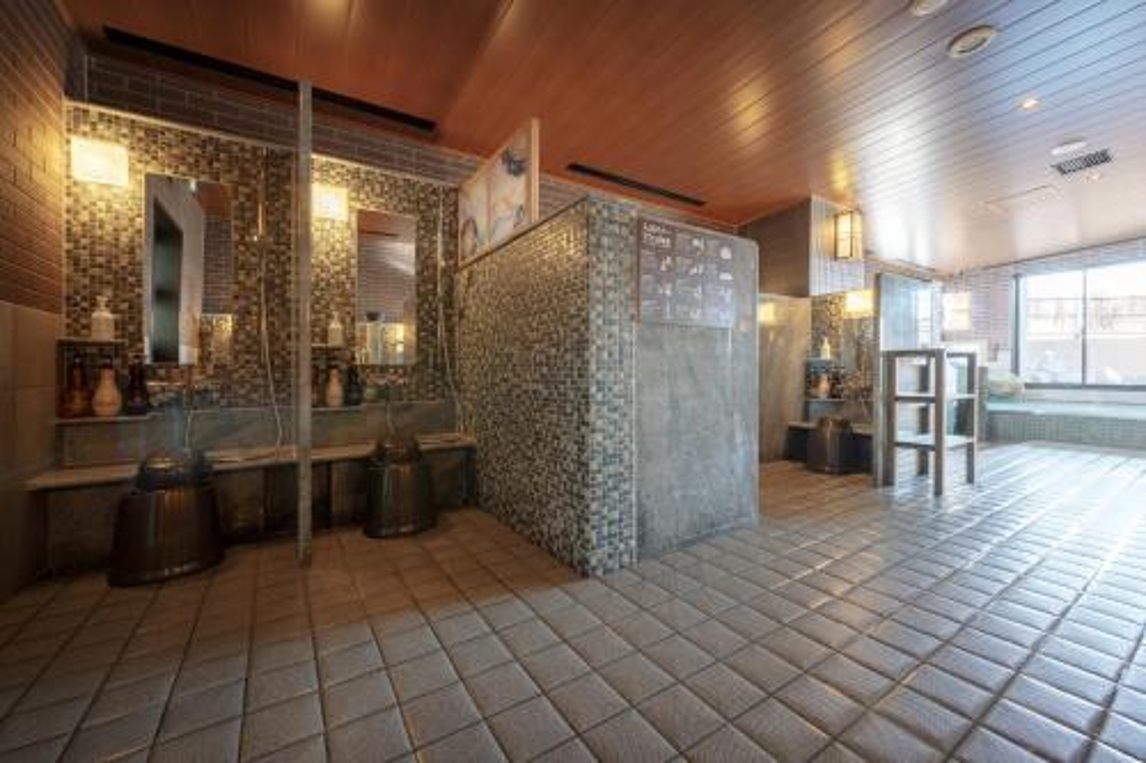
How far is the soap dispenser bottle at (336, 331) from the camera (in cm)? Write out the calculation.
Opposite edges: (336, 311), (335, 346)
Actual size: about 25.1 cm
Apparent size = sqrt((336 - 335)^2 + (346 - 311)^2) = 35 px
Focal length: about 450 px
Depth = focal length * actual size / apparent size = 450 * 25.1 / 35 = 322.7 cm
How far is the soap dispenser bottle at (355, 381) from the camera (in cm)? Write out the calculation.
Opposite edges: (354, 362), (354, 405)
Actual size: about 31.1 cm
Apparent size = 405 - 362 = 43 px
Depth = focal length * actual size / apparent size = 450 * 31.1 / 43 = 325.5 cm
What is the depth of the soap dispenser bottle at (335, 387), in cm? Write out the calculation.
Opposite edges: (334, 366), (334, 407)
Actual size: about 28.8 cm
Apparent size = 407 - 366 = 41 px
Depth = focal length * actual size / apparent size = 450 * 28.8 / 41 = 316.1 cm
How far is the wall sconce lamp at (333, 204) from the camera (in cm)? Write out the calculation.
Opposite edges: (311, 203), (349, 203)
Actual size: about 26.8 cm
Apparent size = 349 - 311 = 38 px
Depth = focal length * actual size / apparent size = 450 * 26.8 / 38 = 317.4 cm
